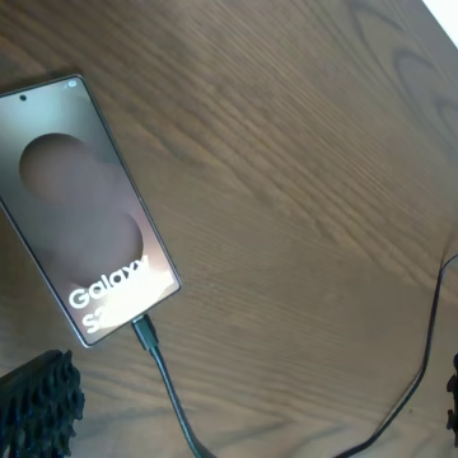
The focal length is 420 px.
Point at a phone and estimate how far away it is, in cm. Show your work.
Location: (33, 131)
Edge pixels: (12, 92), (143, 313)
Span in the image = √((143 − 12)² + (313 − 92)²) = 257 px
Real span ≈ 15.9 cm
Depth = focal length × real span / span in the image = 420 × 15.9 / 257 = 26.0 cm
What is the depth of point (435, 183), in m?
0.565
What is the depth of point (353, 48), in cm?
44.7
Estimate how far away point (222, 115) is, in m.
0.341
